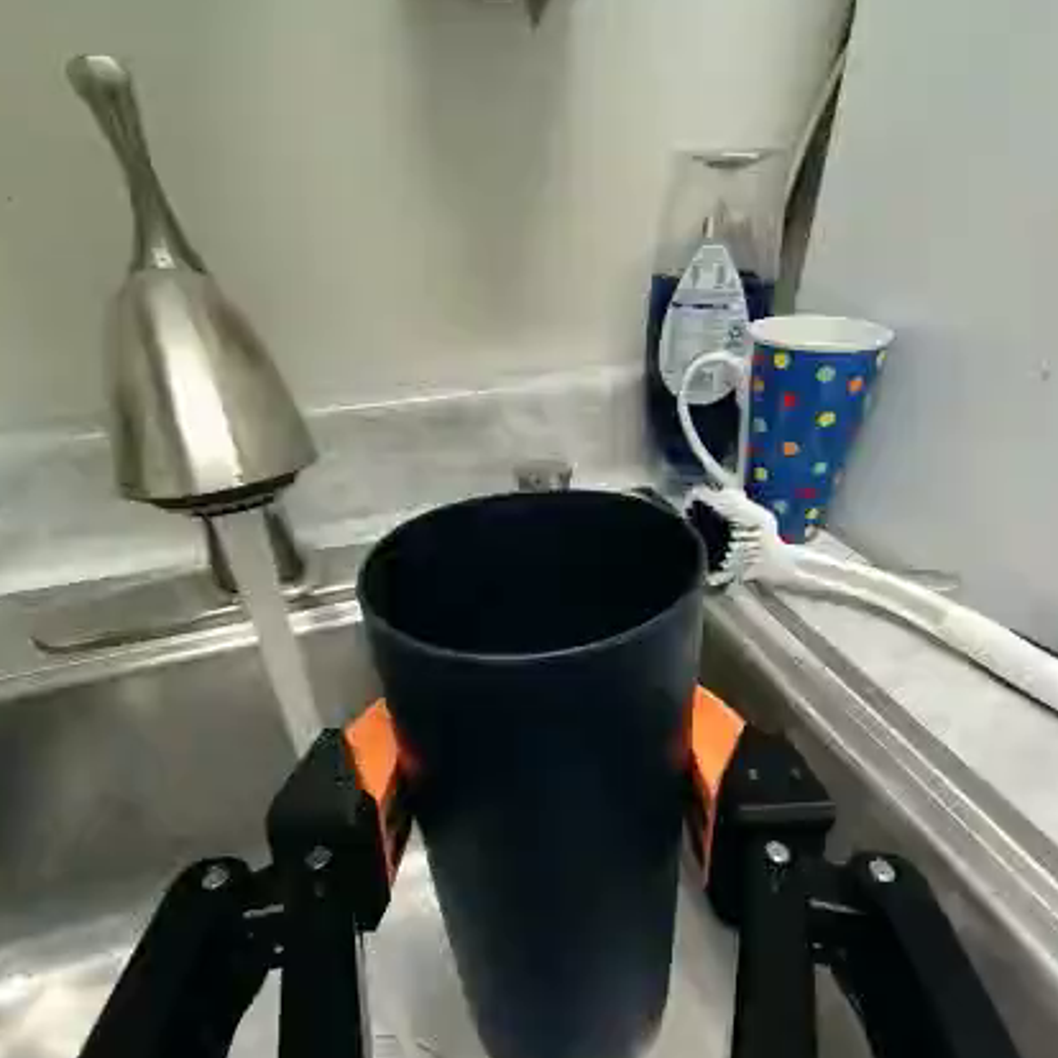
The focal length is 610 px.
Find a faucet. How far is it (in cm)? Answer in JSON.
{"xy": [200, 397], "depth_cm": 15.6}
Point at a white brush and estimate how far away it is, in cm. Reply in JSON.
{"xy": [980, 642], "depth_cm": 33.6}
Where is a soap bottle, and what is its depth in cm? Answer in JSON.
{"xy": [711, 297], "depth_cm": 43.0}
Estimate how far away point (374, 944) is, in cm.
41.4
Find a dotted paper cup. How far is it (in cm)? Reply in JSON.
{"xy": [813, 425], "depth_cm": 39.2}
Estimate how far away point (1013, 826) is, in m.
0.26
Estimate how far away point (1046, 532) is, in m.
0.33
